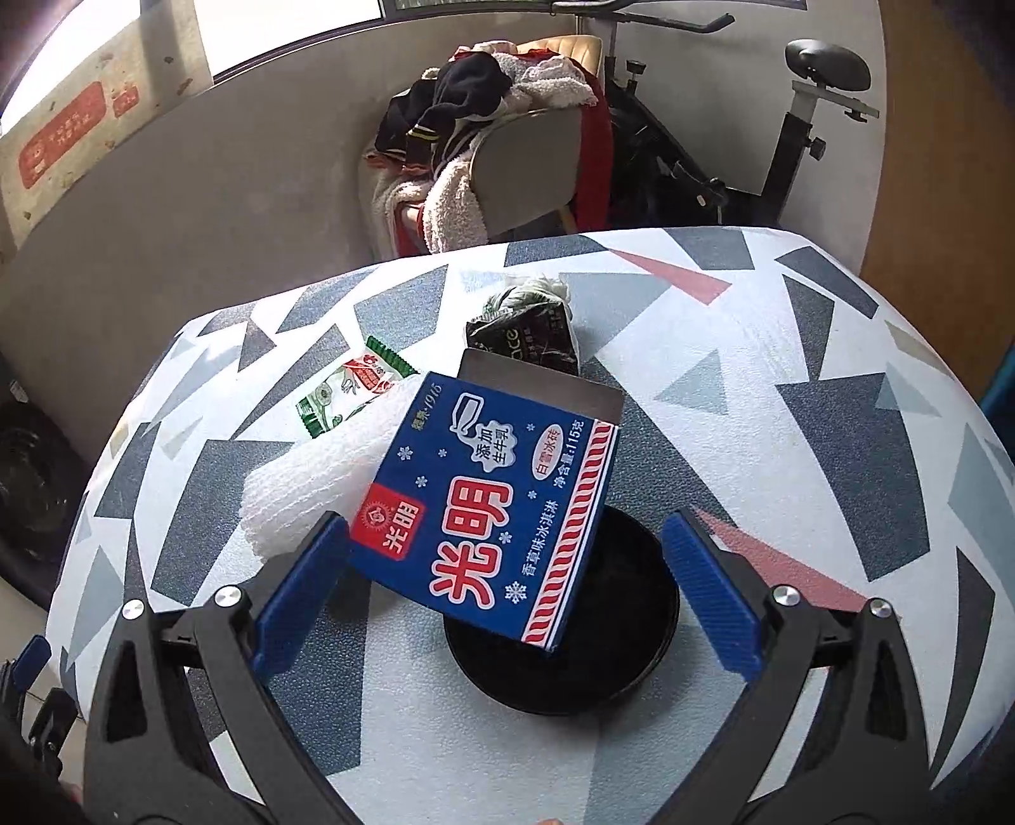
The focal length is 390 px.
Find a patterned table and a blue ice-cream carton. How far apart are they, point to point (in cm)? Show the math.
Patterned table: at (793, 356), depth ≈ 22.6 cm
Blue ice-cream carton: at (489, 508), depth ≈ 12.7 cm
Difference across the image ≈ 22.5 cm
Depth difference = 22.6 − 12.7 = 9.9 cm
Distance = √(difference across the image² + depth difference²) = √(22.5² + 9.9²) = 24.6 cm
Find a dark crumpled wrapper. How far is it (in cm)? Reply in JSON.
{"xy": [527, 330], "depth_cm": 23.5}
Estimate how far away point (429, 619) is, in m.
0.158
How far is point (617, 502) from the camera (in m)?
0.184
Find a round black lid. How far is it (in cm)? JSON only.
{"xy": [571, 641], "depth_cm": 13.0}
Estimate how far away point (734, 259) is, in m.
0.327
